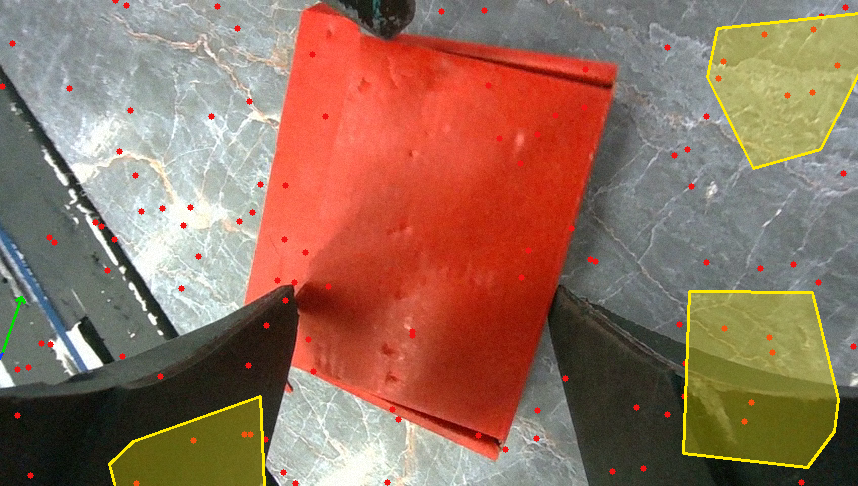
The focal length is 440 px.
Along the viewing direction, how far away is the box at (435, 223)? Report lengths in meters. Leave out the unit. 0.140
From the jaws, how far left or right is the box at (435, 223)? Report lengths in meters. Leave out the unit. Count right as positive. +0.004
